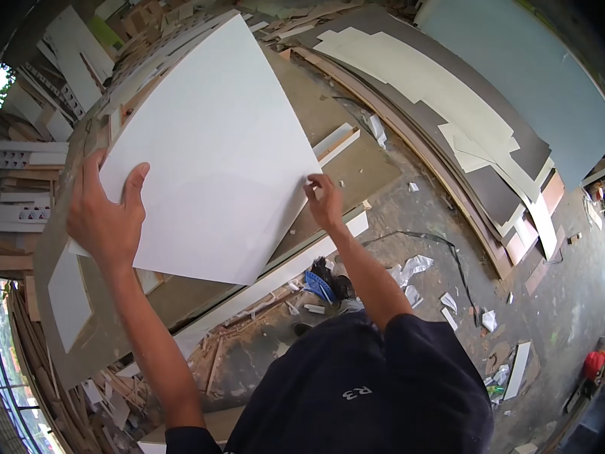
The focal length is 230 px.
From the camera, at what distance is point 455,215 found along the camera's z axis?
1303 millimetres

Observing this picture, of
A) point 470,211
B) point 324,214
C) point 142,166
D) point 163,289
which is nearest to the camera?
point 142,166

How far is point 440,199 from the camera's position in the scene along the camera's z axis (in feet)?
4.376

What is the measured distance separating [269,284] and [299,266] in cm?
21.2

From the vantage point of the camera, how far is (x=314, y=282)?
1.341 m

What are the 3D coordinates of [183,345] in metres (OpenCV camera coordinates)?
(-0.801, 0.788, 1.277)

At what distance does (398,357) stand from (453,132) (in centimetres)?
163.3

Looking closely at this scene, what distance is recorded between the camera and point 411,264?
126.4cm

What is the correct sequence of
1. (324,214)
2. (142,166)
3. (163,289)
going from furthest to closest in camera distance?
(163,289), (324,214), (142,166)

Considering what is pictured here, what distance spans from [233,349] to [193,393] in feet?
4.062

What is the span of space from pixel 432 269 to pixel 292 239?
103.8cm

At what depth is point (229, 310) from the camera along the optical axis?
4.301 ft

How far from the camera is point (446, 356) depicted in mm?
225

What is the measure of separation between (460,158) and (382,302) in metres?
1.415

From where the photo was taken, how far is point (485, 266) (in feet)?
3.836

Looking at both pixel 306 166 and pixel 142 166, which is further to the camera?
pixel 306 166

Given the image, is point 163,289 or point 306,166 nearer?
point 306,166

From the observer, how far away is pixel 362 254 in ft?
1.517

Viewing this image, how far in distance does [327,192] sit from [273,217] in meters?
0.135

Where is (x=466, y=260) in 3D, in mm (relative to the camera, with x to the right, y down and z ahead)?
(1041, 196, 1210)

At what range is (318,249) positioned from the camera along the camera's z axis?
134.4cm

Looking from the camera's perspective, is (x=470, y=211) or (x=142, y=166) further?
(x=470, y=211)

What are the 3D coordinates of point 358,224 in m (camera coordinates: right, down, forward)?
(0.320, -0.016, 1.307)
